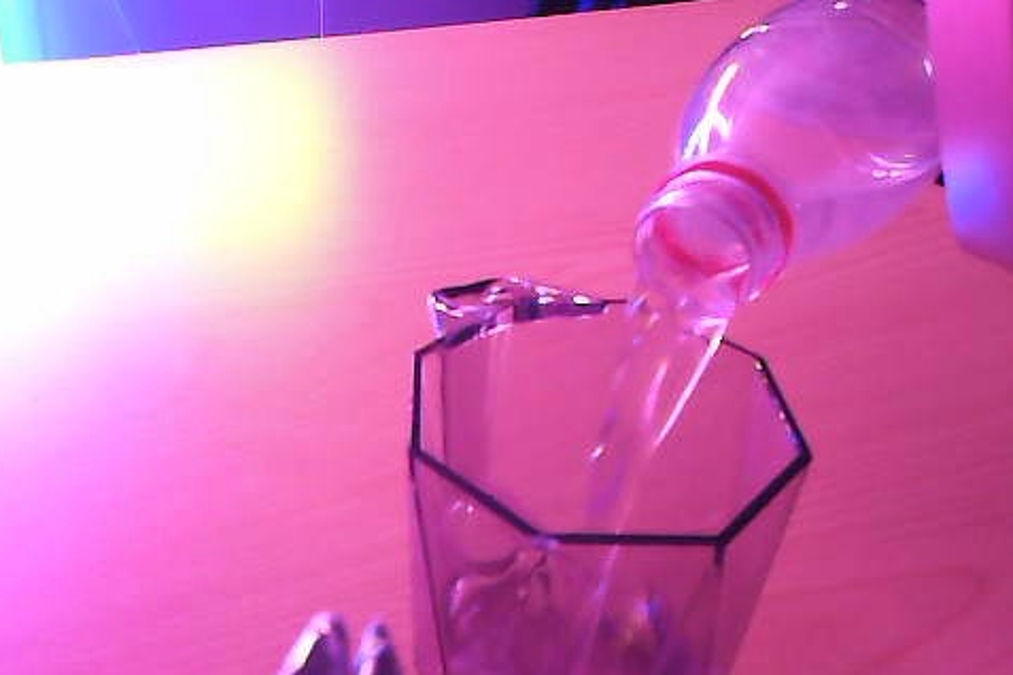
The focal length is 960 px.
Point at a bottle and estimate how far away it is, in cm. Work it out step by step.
Position in the image: (808, 139)
Endpoints: (727, 51), (848, 240)
Apparent size = √((848 - 727)² + (240 - 51)²) = 224 px
True size ≈ 5.5 cm
Depth = focal length × true size / apparent size = 960 × 5.5 / 224 = 23.6 cm
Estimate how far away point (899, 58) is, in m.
0.229
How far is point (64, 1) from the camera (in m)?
1.737
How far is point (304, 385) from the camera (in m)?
0.368
